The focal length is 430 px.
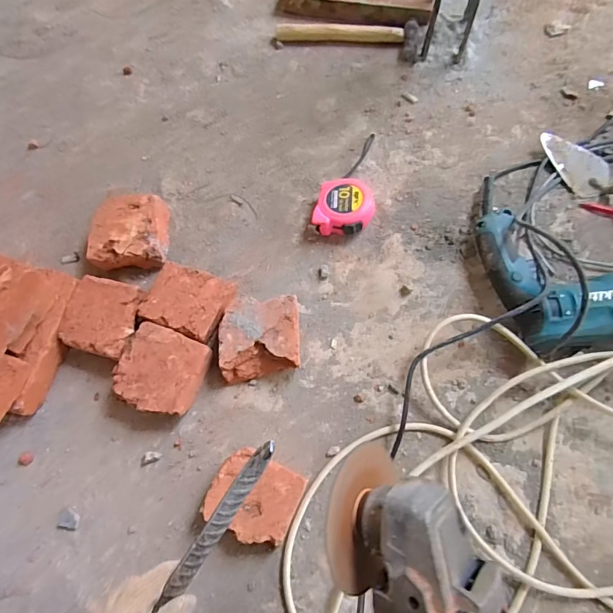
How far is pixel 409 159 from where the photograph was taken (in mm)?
699

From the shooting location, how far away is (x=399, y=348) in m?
0.606

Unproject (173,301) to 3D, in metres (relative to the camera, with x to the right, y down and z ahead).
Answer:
(-0.179, -0.007, 0.586)

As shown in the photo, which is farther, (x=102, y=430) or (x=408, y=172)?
(x=408, y=172)

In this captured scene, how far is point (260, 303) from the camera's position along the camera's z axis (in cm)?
58.9

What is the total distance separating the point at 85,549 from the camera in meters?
0.532

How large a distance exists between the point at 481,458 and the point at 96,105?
819 millimetres

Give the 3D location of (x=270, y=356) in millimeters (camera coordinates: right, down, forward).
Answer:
(-48, 66, 577)

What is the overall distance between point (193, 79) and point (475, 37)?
1.641 feet

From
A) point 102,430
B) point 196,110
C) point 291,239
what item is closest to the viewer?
point 102,430

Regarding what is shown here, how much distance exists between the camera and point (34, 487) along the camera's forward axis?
55.9 centimetres

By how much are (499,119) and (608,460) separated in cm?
53.1

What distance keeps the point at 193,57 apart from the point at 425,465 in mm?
767

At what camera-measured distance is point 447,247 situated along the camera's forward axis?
647mm

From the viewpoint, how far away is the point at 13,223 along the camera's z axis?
69.0cm

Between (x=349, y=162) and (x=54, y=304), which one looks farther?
(x=349, y=162)

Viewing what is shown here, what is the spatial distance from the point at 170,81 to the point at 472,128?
52.5 centimetres

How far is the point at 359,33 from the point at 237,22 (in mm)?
229

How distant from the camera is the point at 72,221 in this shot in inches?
27.06

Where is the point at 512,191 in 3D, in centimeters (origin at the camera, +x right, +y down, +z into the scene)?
(31.5, -17.5, 66.4)

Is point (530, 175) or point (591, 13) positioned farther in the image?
point (591, 13)

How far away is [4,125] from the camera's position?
73.0 centimetres

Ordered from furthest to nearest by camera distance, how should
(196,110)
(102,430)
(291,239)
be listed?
(196,110)
(291,239)
(102,430)
